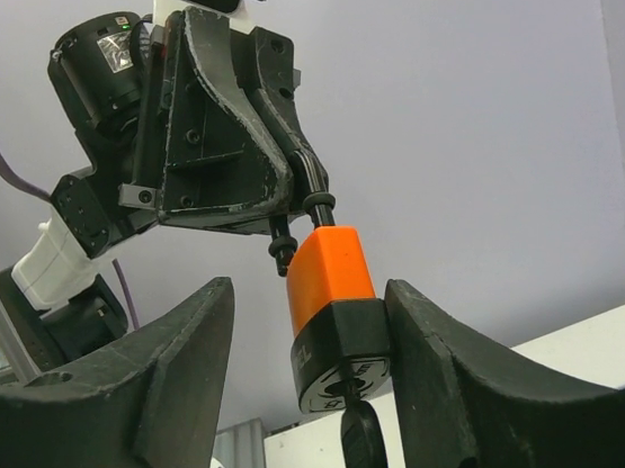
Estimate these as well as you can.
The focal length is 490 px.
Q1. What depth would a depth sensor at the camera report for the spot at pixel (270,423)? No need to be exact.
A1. 88 centimeters.

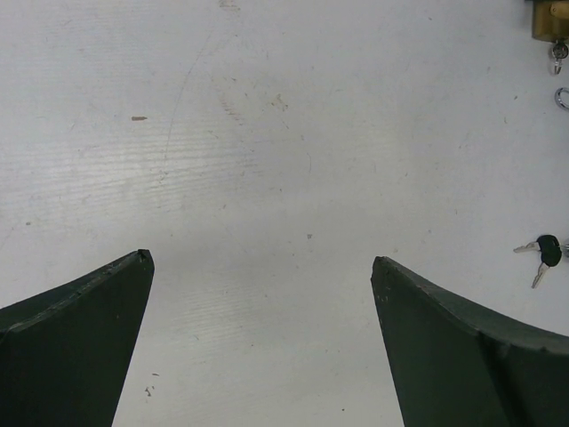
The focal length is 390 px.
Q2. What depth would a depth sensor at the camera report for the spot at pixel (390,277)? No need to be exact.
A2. 13 centimeters.

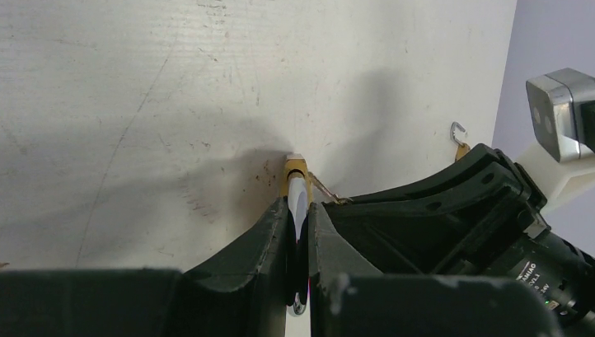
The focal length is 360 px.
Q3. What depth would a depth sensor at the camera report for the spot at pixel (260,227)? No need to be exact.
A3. 11 centimeters.

